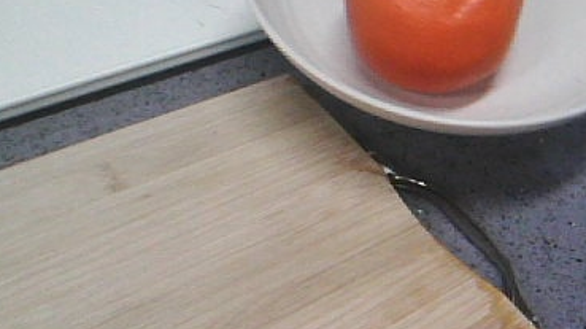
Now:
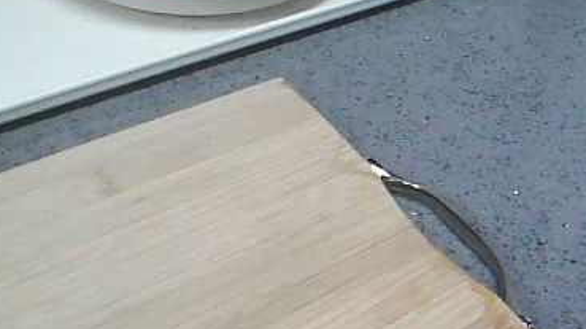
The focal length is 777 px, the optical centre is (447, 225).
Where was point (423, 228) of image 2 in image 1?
[429, 225]
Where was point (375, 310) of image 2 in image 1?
[381, 308]
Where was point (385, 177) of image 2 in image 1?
[390, 174]
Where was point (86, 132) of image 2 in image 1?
[92, 128]
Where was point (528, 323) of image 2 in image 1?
[534, 322]
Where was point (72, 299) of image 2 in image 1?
[78, 295]
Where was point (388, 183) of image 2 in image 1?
[394, 181]
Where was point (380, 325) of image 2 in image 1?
[386, 322]
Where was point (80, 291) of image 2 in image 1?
[86, 287]
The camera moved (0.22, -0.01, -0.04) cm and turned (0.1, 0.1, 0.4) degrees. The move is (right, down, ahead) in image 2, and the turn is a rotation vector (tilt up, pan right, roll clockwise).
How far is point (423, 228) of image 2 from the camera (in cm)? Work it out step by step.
Match in image 1: (429, 225)
Lens distortion: small
Corrected for the turn = (429, 225) rotated by (-0.1, -0.1, -0.4) degrees = (428, 226)
Shift in x = 428 - 423 = 5 px, too small to triangulate
Depth ≈ 34.1 cm
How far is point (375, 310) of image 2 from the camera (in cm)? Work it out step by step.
Match in image 1: (381, 308)
Lens distortion: small
Corrected for the turn = (381, 308) rotated by (-0.1, -0.1, -0.4) degrees = (380, 310)
Shift in x = 380 - 375 = 5 px, too small to triangulate
Depth ≈ 29.3 cm
